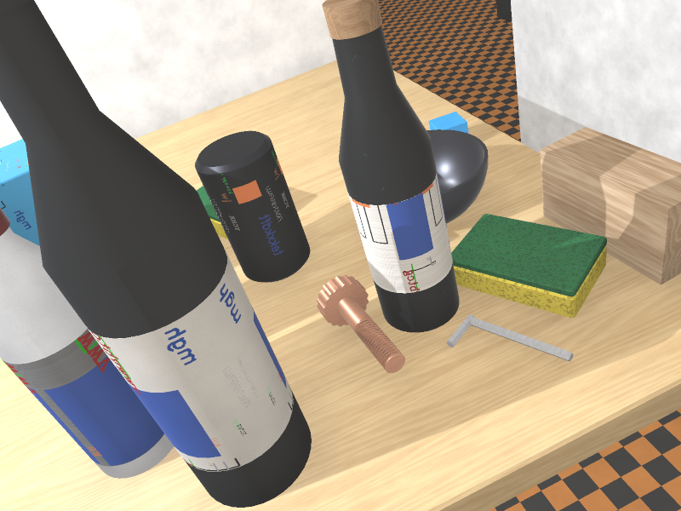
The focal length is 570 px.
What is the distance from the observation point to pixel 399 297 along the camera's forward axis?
1.325 feet

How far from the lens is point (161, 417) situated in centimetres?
29.9

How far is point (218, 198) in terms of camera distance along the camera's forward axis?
18.26 inches

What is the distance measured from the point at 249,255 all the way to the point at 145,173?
0.254 meters

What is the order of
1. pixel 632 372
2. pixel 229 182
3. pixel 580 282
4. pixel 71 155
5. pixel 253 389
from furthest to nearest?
pixel 229 182
pixel 580 282
pixel 632 372
pixel 253 389
pixel 71 155

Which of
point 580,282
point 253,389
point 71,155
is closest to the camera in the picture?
point 71,155

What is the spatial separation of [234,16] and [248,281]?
1.706 ft

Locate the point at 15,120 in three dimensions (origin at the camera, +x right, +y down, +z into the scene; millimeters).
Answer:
(-126, -52, 221)

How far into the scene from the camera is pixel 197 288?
0.260 metres

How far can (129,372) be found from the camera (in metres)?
0.277

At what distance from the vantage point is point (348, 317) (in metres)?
0.418

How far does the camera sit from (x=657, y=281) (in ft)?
1.312

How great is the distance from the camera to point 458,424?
0.353m

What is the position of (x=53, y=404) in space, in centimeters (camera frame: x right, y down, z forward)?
(-17.1, 8.9, 34.0)

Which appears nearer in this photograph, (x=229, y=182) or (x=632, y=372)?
(x=632, y=372)

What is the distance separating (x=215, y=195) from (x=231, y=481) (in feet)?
0.744

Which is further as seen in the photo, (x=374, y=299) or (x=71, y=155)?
(x=374, y=299)

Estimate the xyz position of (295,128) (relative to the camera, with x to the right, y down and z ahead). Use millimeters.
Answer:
(-61, -173, 775)

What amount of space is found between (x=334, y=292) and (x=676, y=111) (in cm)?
63.0

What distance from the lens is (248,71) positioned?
2.999ft

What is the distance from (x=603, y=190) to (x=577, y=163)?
0.031 metres

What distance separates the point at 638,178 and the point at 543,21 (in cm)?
68.7

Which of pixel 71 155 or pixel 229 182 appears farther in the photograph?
pixel 229 182
